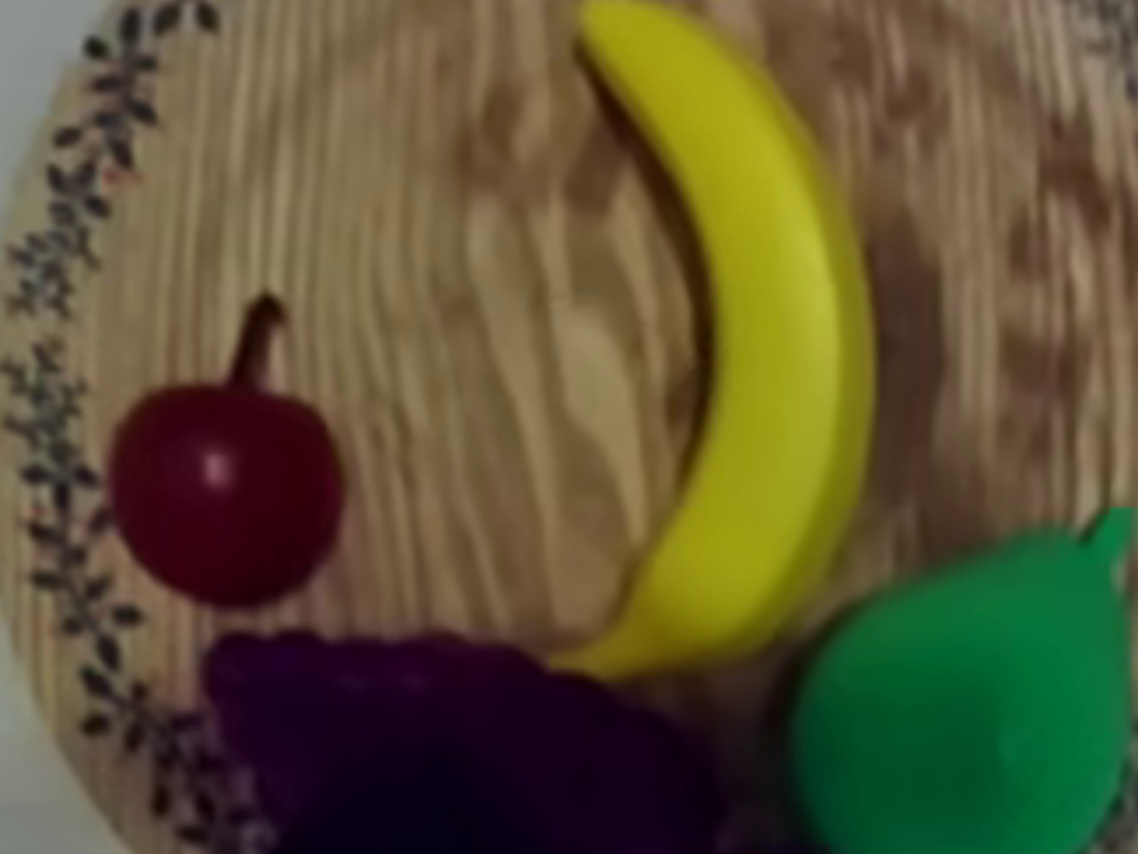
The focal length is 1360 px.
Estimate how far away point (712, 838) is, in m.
0.272
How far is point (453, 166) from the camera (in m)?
0.321
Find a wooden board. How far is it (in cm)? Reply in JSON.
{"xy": [337, 145], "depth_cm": 33.0}
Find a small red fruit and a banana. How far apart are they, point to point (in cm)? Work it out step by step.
Small red fruit: at (222, 449), depth ≈ 29.1 cm
Banana: at (737, 565), depth ≈ 27.7 cm
Gap in the image plane ≈ 11.1 cm
Depth gap = 29.1 - 27.7 = 1.4 cm
Total distance = √(gap in the image plane² + depth gap²) = √(11.1² + 1.4²) = 11.2 cm
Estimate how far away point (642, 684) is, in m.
0.300
